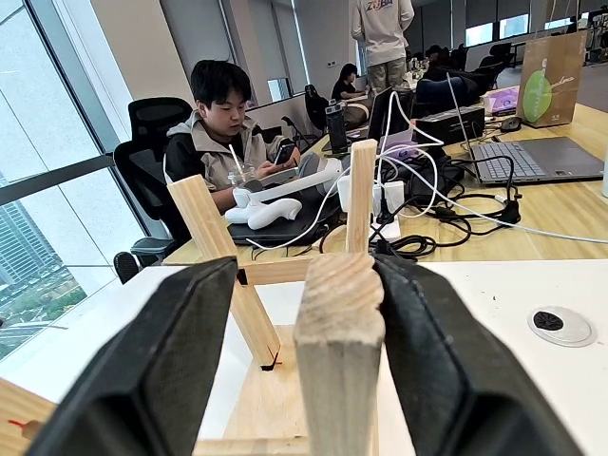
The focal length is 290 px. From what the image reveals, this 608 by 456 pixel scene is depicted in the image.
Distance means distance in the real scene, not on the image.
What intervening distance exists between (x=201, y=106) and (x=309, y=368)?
1.24m

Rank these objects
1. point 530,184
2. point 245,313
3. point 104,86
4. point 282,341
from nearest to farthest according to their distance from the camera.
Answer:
point 245,313
point 282,341
point 530,184
point 104,86

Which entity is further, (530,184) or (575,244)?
(530,184)

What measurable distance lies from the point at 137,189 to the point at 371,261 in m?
1.38

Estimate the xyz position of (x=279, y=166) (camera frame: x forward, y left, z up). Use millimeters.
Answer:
(1058, 88, 289)

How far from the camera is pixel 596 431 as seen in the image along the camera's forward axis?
0.22m

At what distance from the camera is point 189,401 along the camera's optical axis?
0.07m

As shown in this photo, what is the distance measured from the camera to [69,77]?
58.00 inches

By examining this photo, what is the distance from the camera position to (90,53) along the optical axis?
136.2cm

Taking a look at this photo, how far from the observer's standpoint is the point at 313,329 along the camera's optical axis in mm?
73

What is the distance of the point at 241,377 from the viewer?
1.127 feet

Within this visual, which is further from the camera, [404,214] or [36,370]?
[404,214]

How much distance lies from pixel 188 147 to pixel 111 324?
81.1cm

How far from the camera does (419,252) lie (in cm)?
47.8

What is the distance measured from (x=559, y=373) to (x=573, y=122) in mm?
1071

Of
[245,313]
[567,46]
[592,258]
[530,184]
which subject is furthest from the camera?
[567,46]

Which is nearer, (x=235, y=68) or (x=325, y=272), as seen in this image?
(x=325, y=272)

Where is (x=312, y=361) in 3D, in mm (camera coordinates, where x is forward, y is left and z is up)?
(73, -2, -30)

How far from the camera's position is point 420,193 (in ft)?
2.04

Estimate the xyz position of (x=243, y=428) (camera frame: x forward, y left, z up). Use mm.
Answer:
(253, 52, -161)

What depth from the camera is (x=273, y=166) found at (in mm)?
1052

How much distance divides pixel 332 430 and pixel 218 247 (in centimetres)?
20.5

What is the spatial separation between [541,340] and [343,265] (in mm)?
322
